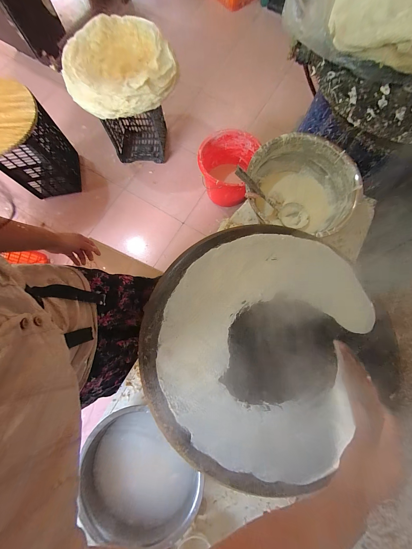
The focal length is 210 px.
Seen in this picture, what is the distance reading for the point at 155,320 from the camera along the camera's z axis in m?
0.47

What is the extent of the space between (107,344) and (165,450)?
0.36 m

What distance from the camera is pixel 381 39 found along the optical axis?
0.60m

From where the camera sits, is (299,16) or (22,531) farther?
(299,16)

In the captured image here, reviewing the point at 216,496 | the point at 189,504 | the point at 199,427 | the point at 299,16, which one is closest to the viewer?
the point at 199,427

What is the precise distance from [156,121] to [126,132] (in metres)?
0.25

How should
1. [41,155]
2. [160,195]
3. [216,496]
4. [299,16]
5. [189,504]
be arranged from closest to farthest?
[189,504], [216,496], [299,16], [41,155], [160,195]

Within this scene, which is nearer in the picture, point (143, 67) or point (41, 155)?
point (143, 67)

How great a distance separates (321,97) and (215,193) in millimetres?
801

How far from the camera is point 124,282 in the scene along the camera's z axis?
0.83m

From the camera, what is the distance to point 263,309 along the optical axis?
0.46m

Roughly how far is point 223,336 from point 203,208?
115.0 centimetres

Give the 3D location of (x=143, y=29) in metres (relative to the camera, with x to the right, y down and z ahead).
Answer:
(-0.292, -1.155, 1.007)

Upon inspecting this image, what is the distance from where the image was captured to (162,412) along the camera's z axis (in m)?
0.44

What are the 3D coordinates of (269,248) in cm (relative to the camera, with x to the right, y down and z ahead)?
(14.7, -6.1, 49.7)

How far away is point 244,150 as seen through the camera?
129.7 cm

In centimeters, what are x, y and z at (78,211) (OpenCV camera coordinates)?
(-86.1, -42.7, 144.5)

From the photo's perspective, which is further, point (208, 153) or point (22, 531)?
point (208, 153)

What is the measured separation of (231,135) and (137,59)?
55.8 cm

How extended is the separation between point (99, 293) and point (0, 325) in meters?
0.46

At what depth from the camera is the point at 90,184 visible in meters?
1.48

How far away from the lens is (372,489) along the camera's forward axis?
0.29m

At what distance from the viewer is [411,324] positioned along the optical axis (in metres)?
0.60
